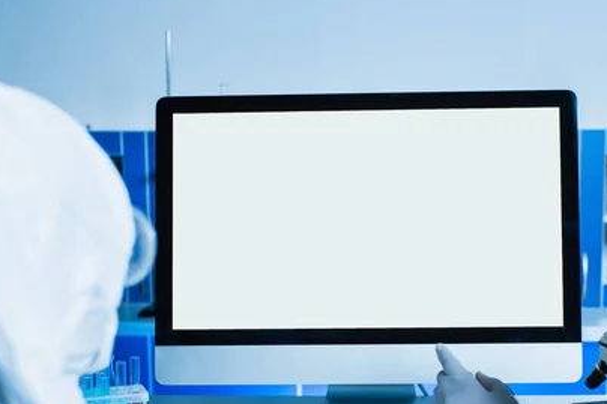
depth at the computer monitor:
1.36 m
